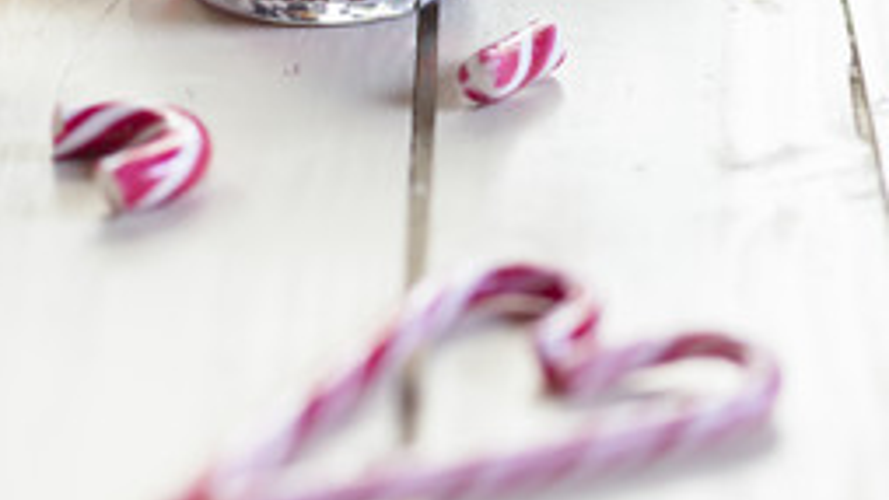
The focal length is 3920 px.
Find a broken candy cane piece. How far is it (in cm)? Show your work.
Pixel: (155, 162)
Opposite edges: (106, 197), (204, 127)
Size in the image = √((204 - 106)² + (197 - 127)²) = 120 px
True size ≈ 2.5 cm
Distance = focal length · true size / size in the image = 3920 · 2.5 / 120 = 81.7 cm
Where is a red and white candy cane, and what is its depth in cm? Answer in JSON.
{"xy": [488, 470], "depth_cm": 70.9}
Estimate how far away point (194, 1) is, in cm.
90.0
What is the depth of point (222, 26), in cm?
88.6
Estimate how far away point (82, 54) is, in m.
0.877
